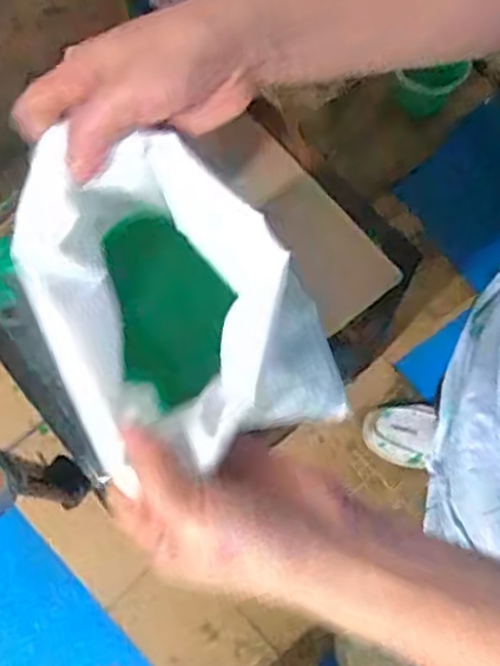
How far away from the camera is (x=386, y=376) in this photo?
4.066 feet

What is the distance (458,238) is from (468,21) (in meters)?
0.974

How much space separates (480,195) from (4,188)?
0.825 metres

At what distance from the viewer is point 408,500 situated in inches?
45.49

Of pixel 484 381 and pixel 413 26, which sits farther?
pixel 484 381

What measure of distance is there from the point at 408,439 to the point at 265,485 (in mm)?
883

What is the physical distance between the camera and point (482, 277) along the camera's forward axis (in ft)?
4.276

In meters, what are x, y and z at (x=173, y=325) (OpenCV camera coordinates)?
(-0.057, -0.005, 0.548)

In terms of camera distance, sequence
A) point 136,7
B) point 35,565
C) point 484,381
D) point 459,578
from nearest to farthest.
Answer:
point 459,578 < point 484,381 < point 35,565 < point 136,7

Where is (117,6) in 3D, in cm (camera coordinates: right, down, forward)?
(-25.5, -62.9, 140.9)

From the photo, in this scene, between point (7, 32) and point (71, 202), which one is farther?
point (7, 32)

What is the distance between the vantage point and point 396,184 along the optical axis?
133.7 cm

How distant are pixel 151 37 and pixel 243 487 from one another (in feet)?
0.688

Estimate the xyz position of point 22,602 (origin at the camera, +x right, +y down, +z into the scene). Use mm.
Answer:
(-384, 458, 1232)

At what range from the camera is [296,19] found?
1.172ft

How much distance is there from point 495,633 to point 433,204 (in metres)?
1.134

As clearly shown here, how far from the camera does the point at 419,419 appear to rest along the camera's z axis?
1.169 m

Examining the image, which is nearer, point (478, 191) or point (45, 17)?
point (45, 17)

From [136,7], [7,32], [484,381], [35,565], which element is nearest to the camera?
[484,381]

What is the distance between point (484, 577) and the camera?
1.011 ft

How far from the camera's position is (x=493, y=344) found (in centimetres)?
56.6

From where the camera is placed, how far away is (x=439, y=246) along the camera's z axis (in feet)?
4.382

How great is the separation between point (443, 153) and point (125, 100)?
1.081m
